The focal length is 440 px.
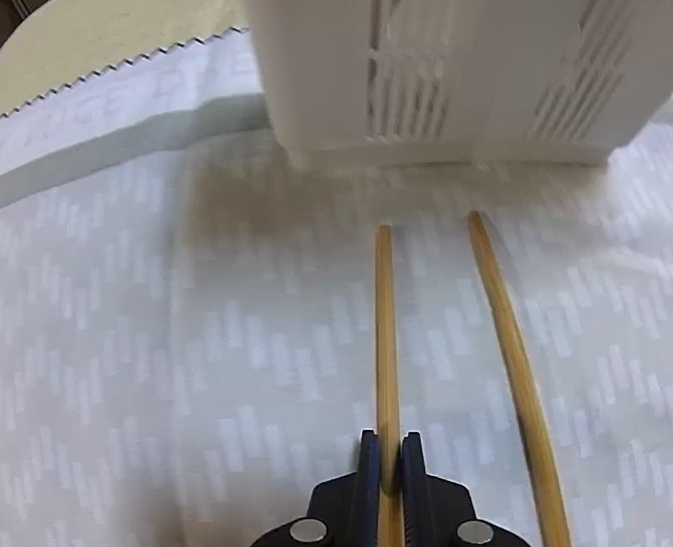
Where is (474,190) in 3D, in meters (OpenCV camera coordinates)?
(0.049, -0.031, 0.153)

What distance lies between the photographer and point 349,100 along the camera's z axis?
120mm

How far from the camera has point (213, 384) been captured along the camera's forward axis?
0.132 metres

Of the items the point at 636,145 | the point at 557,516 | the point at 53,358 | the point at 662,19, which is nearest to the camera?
the point at 662,19

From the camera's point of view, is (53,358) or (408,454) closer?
(408,454)

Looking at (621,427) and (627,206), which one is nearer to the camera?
(621,427)

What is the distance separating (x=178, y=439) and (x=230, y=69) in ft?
0.511

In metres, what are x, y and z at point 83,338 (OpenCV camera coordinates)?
(-0.093, 0.020, 0.141)

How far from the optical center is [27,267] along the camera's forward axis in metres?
0.155

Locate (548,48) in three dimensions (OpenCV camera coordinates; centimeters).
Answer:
(5.4, -6.3, 9.8)

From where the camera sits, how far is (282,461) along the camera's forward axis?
0.123 m

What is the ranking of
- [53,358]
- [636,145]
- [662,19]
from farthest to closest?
1. [636,145]
2. [53,358]
3. [662,19]

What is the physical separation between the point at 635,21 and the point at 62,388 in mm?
213

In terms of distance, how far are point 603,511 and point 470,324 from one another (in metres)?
0.079

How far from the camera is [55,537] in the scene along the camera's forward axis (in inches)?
4.52

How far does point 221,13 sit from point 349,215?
151 mm

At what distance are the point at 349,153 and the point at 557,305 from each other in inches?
3.42

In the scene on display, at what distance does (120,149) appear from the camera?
172 millimetres

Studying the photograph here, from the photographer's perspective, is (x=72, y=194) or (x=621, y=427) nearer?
(x=621, y=427)

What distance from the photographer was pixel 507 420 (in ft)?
0.404

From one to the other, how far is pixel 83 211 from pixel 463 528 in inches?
6.90

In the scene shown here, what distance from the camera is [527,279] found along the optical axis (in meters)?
0.140

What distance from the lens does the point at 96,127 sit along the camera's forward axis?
0.179m
